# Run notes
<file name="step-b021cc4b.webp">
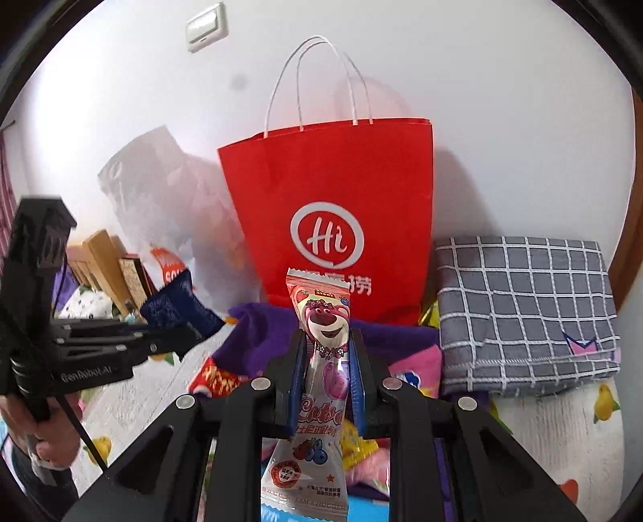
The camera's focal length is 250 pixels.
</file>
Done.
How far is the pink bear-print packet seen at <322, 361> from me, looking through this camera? around 100mm
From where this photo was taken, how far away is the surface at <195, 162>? around 399mm
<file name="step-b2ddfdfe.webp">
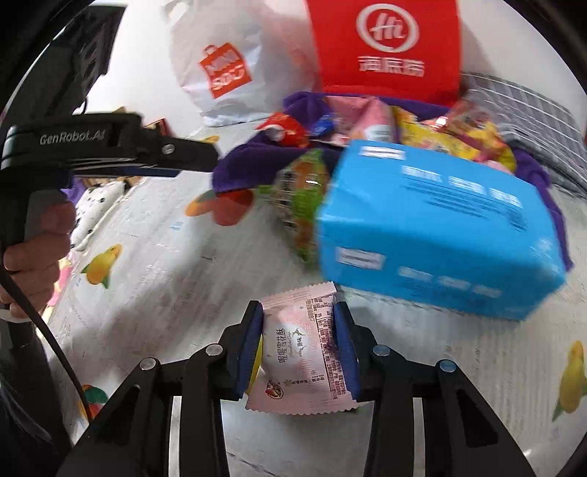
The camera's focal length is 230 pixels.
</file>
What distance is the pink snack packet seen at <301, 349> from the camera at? around 98mm
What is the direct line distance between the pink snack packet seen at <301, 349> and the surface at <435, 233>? around 80mm
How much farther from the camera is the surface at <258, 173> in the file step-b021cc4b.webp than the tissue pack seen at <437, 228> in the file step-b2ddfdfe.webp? 154mm
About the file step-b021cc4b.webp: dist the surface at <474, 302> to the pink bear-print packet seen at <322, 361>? around 259mm
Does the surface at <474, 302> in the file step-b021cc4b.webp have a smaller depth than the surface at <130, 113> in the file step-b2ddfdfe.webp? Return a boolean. false
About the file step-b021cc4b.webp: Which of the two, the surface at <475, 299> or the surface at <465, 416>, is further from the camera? the surface at <475, 299>
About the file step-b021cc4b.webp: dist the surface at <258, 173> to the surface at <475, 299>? around 301mm
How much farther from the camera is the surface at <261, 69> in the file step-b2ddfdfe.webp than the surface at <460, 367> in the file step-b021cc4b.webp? 47mm
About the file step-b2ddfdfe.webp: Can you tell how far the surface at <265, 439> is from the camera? around 88mm
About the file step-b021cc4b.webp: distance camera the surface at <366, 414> around 66mm
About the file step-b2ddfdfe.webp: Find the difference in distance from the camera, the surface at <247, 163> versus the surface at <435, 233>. around 119mm
